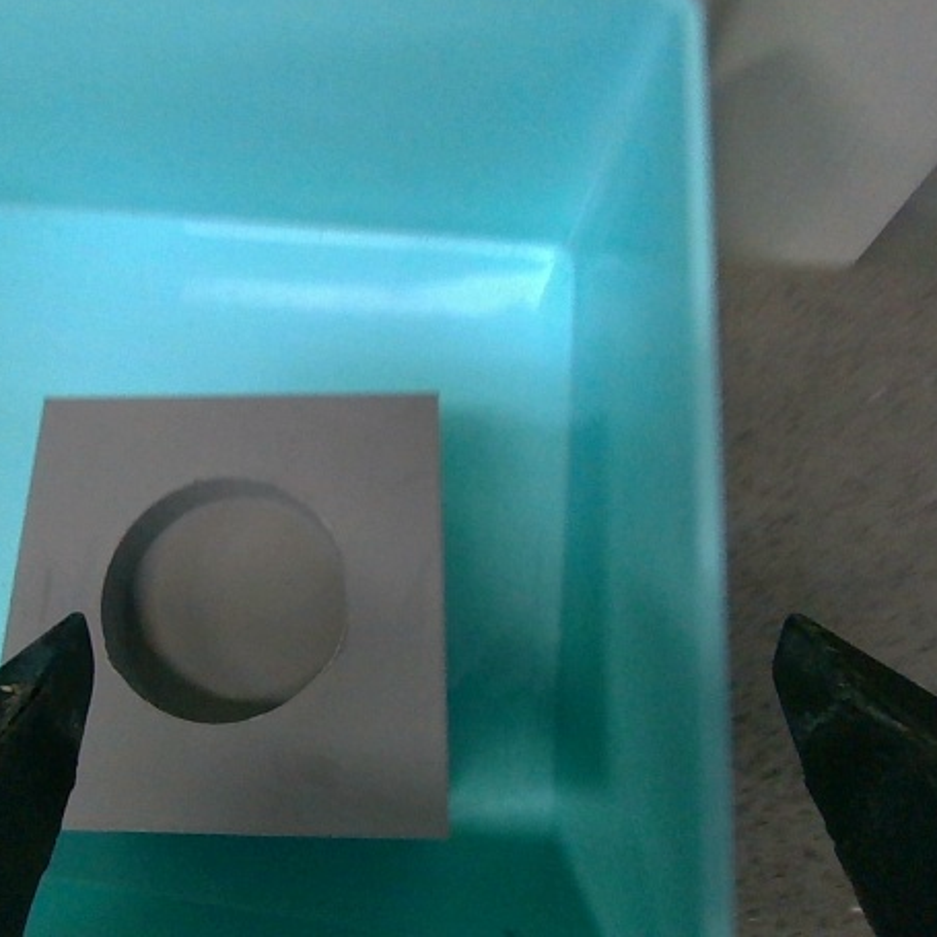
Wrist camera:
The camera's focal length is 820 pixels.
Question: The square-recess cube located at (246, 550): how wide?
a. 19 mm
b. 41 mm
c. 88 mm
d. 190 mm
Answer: c

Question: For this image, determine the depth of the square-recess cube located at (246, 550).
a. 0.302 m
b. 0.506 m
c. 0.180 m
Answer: c

